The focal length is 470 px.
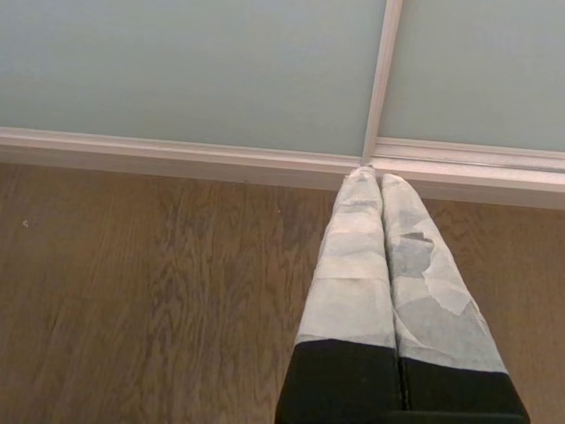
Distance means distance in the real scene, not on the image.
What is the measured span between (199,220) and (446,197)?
414 millimetres

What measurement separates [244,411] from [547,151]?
0.566 metres

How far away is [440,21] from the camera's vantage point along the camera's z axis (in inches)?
18.21

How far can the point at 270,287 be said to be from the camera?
731 mm

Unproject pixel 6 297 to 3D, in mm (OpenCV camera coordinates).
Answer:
(-414, 129, 750)

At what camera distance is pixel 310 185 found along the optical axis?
79.2 cm

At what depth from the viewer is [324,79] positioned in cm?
56.9

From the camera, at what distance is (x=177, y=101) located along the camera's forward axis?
0.662 metres

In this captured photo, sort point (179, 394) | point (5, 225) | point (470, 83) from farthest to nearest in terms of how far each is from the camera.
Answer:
1. point (5, 225)
2. point (179, 394)
3. point (470, 83)

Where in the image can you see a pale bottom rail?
(82, 152)

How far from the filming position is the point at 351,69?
546mm

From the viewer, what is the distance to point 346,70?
547mm

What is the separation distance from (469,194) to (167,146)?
499 mm

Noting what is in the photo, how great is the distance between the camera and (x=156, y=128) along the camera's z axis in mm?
740

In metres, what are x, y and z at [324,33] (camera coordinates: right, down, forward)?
(0.046, -0.192, 0.501)

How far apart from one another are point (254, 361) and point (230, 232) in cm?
20.9

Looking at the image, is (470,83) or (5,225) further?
(5,225)

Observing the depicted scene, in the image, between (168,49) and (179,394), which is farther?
(179,394)

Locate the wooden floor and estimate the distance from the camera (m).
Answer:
[46,312], 0.735 m
